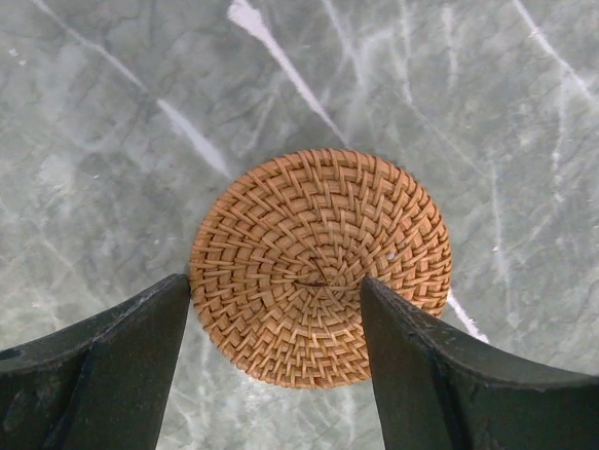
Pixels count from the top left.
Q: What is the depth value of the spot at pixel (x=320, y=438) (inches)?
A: The depth is 7.0 in.
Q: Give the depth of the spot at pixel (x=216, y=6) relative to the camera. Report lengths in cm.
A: Roughly 12.9 cm from the viewpoint.
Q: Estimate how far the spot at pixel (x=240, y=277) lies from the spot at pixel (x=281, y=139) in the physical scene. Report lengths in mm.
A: I get 52 mm.
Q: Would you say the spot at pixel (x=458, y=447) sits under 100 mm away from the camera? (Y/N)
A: Y
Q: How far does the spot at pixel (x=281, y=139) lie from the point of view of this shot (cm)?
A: Roughly 14.2 cm.
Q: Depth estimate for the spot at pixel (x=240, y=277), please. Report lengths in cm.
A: Around 14.6 cm.
